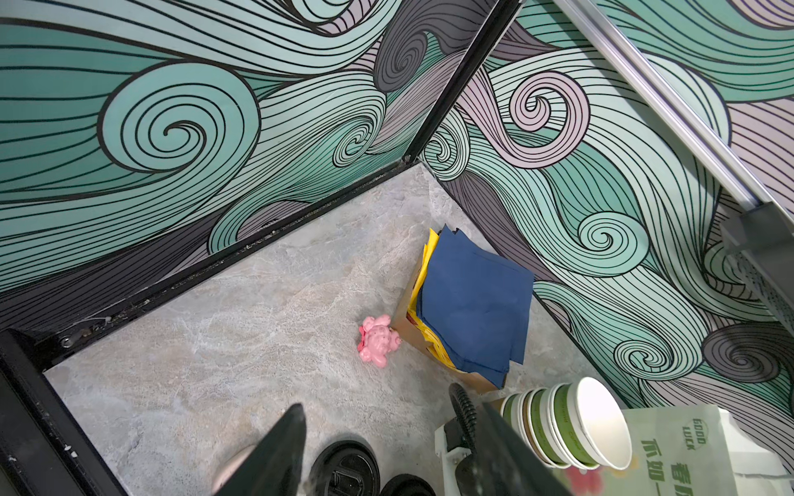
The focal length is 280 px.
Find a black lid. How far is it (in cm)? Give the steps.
Position in the image: (343, 474)
Endpoints: (312, 468), (377, 468)
Apparent size = 377 - 312 = 65 px
Actual size ≈ 8.1 cm
Depth = focal length * actual size / apparent size = 280 * 8.1 / 65 = 34.9 cm
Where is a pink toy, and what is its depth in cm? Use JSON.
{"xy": [381, 339], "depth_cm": 41.9}
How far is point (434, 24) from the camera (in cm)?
41.3
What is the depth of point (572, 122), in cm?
53.7
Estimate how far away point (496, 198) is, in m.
0.694
